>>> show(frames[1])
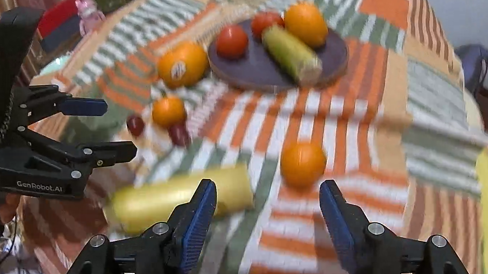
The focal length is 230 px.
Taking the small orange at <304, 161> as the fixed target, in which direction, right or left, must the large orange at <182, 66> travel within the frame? right
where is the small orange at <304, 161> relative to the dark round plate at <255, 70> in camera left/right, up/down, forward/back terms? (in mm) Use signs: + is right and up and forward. 41, -98, -113
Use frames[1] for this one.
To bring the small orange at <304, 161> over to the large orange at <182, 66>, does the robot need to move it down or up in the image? up
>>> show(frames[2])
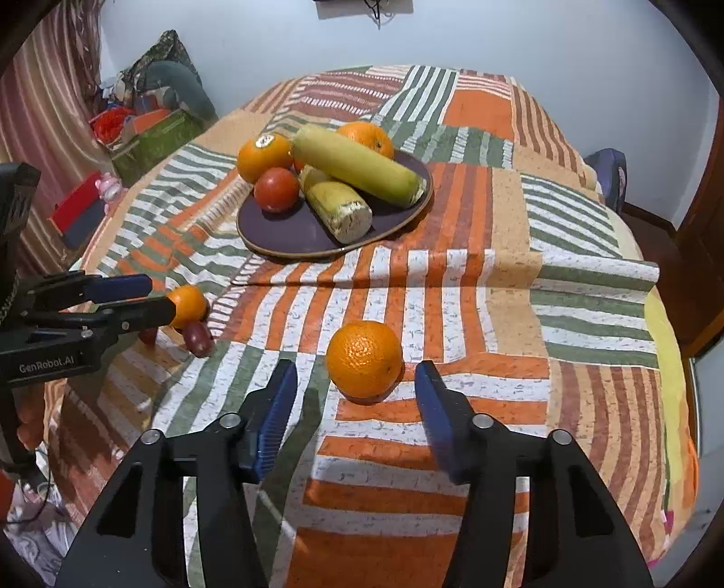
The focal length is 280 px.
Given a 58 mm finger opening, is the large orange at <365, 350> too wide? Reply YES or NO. NO.
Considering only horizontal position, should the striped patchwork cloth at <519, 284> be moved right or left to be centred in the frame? left
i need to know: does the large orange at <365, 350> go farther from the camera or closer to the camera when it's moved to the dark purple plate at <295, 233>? farther
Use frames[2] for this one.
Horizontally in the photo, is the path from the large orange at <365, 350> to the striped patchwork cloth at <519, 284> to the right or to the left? right
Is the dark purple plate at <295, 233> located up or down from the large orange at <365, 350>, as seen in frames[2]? up
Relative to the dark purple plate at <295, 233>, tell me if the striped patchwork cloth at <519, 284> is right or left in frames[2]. right
